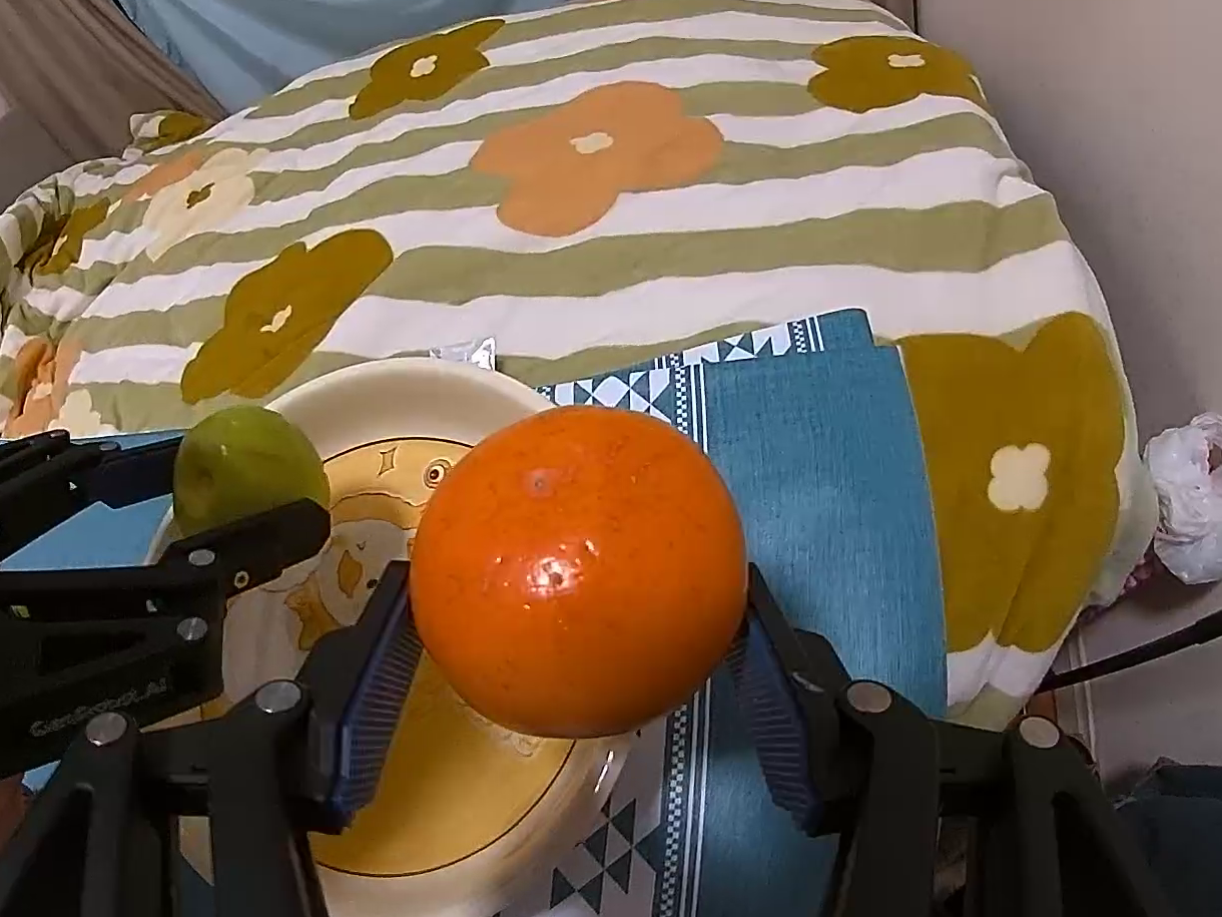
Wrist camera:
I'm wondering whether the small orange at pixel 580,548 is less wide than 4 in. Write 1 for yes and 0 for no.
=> 1
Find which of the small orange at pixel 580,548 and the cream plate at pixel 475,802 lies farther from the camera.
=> My answer is the cream plate.
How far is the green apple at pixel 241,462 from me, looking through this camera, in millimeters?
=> Somewhere near 164 mm.
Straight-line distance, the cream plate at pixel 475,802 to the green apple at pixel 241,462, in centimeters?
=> Close to 12.2 cm.
